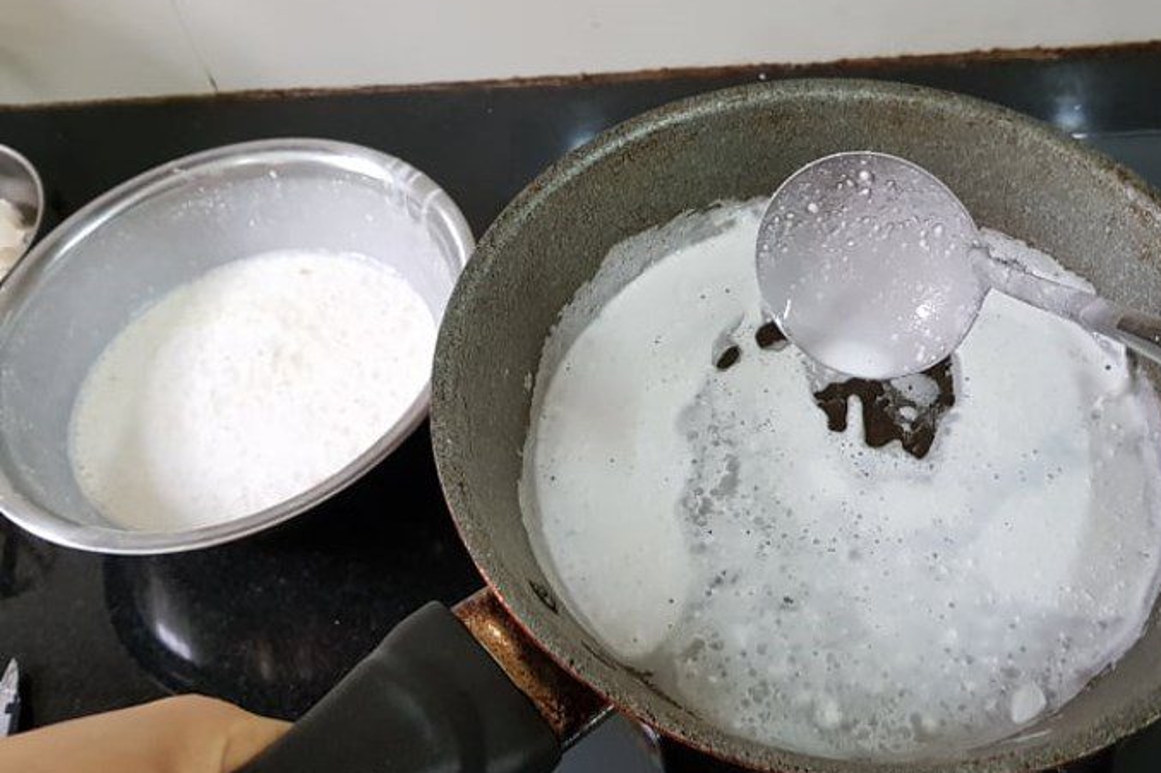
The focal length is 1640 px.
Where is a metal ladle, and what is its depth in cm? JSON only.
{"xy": [921, 276], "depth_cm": 54.7}
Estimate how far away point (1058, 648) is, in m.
0.516
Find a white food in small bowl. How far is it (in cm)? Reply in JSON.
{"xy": [249, 388], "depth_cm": 61.4}
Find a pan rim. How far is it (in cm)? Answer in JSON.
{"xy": [618, 674], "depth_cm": 45.5}
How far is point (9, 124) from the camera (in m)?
0.725
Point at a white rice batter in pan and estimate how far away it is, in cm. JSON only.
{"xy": [836, 516], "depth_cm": 54.8}
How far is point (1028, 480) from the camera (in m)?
0.551
